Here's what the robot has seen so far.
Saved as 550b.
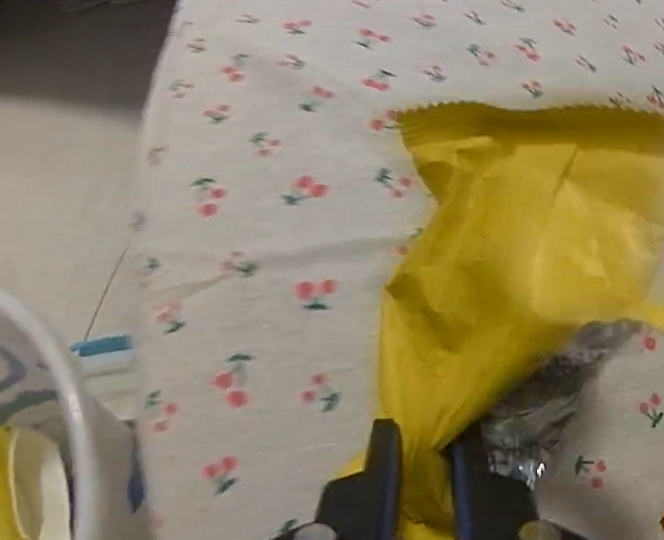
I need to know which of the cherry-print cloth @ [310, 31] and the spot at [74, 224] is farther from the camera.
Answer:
the spot at [74, 224]
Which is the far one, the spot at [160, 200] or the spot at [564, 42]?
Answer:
the spot at [564, 42]
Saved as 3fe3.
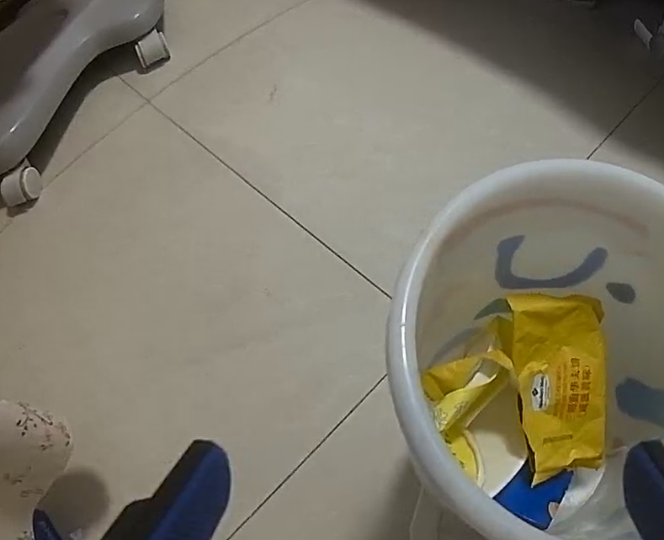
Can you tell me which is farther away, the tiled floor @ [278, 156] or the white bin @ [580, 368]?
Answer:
the tiled floor
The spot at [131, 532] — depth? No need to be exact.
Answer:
77 millimetres
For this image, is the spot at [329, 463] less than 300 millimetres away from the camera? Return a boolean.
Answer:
false
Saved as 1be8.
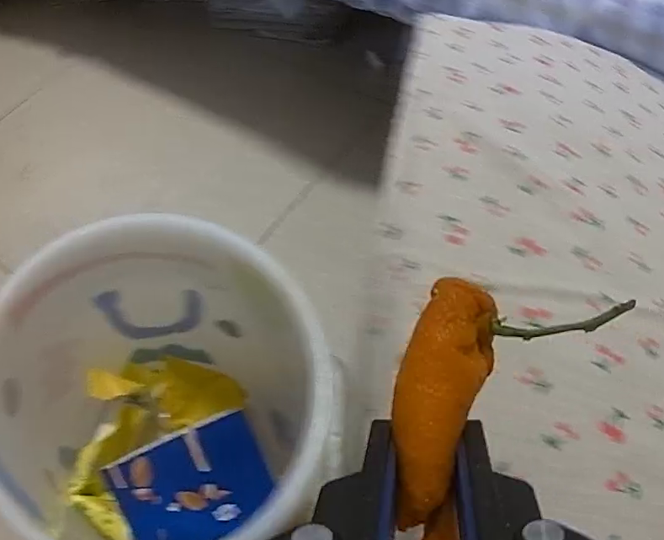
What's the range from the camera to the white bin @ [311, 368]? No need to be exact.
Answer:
238 millimetres
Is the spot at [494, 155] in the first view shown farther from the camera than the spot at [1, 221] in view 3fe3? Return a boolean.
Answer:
false
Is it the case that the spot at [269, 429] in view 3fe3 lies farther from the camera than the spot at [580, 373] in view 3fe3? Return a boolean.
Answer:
true
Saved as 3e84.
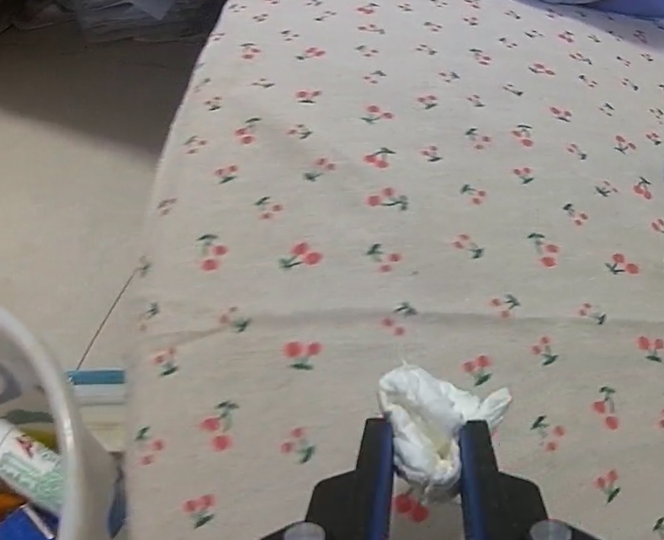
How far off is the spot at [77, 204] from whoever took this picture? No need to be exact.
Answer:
646 millimetres
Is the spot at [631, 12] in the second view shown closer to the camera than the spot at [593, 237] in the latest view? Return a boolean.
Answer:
false
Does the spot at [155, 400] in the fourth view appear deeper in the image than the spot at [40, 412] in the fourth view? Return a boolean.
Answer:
false
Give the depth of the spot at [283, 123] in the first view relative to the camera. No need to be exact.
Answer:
222 millimetres
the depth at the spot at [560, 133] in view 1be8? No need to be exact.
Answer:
330 millimetres
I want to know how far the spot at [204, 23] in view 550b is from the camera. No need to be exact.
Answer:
268 millimetres
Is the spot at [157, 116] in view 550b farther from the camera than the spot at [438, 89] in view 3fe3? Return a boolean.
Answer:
false
